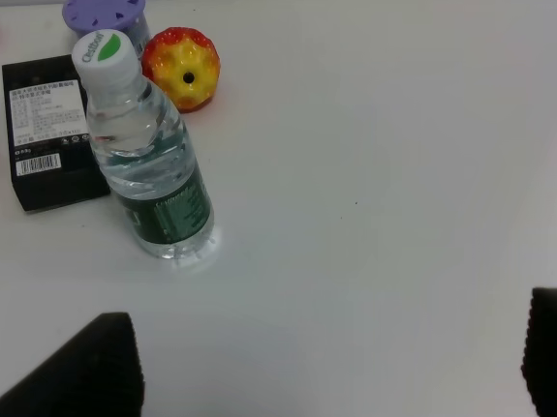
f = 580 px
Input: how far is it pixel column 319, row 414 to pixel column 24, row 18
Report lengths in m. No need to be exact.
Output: Around 0.40 meters.
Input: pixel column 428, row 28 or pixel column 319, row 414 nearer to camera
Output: Pixel column 319, row 414.
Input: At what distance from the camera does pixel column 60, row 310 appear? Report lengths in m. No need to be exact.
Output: Around 0.31 meters.
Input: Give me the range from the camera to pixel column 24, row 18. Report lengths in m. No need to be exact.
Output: Around 0.48 meters.
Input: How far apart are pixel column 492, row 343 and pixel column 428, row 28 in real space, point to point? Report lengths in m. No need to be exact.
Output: Around 0.25 meters.
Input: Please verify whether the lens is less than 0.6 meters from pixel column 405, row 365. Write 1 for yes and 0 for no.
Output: 1
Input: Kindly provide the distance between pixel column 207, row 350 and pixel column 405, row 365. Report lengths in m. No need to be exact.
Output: Around 0.10 meters.
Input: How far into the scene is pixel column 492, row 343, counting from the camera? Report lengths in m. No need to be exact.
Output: Around 0.29 meters.
